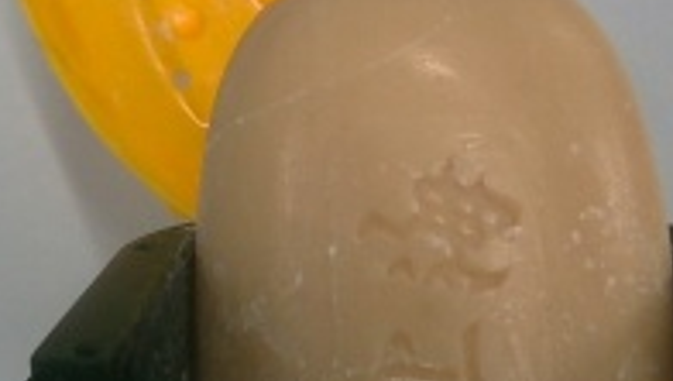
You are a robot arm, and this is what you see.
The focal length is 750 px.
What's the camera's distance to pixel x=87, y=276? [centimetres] 18.4
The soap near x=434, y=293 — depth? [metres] 0.069
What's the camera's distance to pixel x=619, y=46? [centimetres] 19.9
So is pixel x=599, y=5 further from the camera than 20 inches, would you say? No
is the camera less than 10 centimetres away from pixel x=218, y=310 Yes
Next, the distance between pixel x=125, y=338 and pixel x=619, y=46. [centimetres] 17.0
